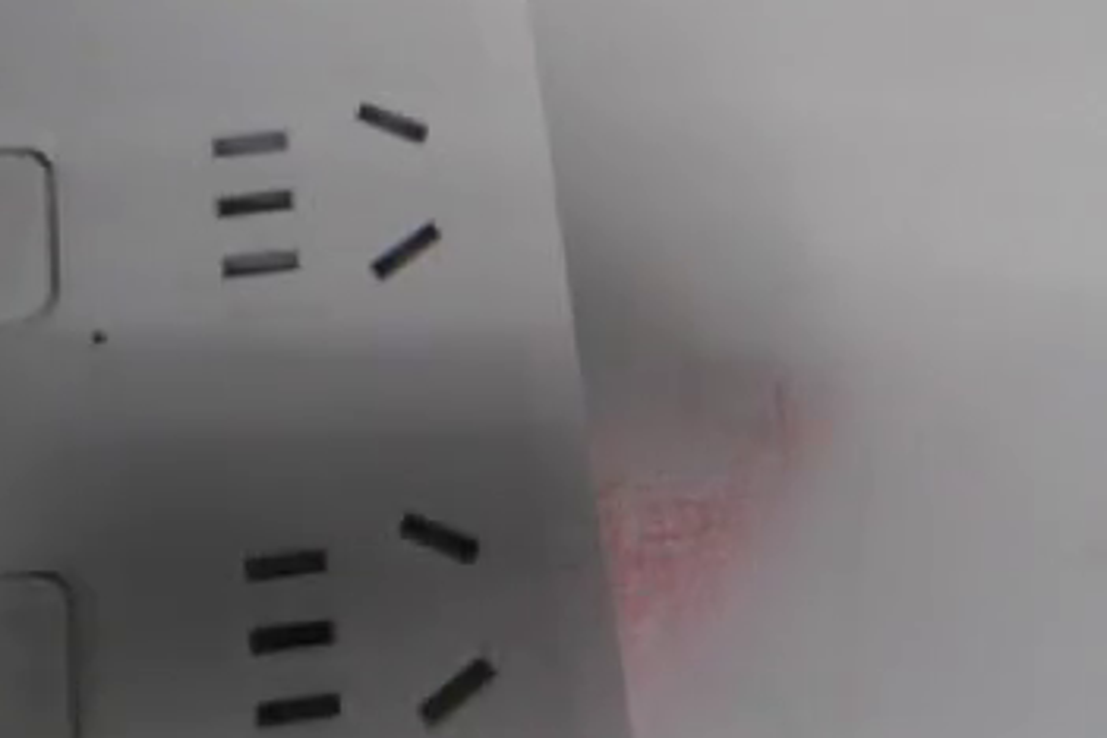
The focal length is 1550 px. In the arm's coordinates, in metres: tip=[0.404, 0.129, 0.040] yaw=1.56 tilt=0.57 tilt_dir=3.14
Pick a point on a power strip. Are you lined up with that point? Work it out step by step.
Power strip: at (345, 462)
Where the gripper would land: (536, 626)
Offset right in the picture ≈ -0.019 m
Offset up in the picture ≈ 0.015 m
Picture right, in the arm's axes = (cos(yaw), sin(yaw)) = (cos(1.56), sin(1.56)) = (0.011, 1.000)
Picture up, in the arm's axes = (-sin(yaw), cos(yaw)) = (-1.000, 0.011)
Move = offset right × picture right + offset up × picture up = -0.019 × (0.011, 1.000) + 0.015 × (-1.000, 0.011) = (-0.015, -0.019) m
Goal = tip + move = (0.404, 0.129) + (-0.015, -0.019) = (0.389, 0.110) m
Distance to move = √((-0.015)² + (-0.019)²) = 0.024 m
Lined up (within 0.02 m)? 0.024 ≥ 0.02, so no
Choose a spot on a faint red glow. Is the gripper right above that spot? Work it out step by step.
Faint red glow: at (689, 506)
Where the gripper would land: (536, 626)
Offset right in the picture ≈ 0.019 m
Offset up in the picture ≈ 0.012 m
Picture right, in the arm's axes = (cos(yaw), sin(yaw)) = (cos(1.56), sin(1.56)) = (0.011, 1.000)
Picture up, in the arm's axes = (-sin(yaw), cos(yaw)) = (-1.000, 0.011)
Move = offset right × picture right + offset up × picture up = 0.019 × (0.011, 1.000) + 0.012 × (-1.000, 0.011) = (-0.012, 0.019) m
Goal = tip + move = (0.404, 0.129) + (-0.012, 0.019) = (0.392, 0.148) m
Distance to move = √((-0.012)² + 0.019²) = 0.022 m
Lined up (within 0.02 m)? 0.022 ≥ 0.02, so no
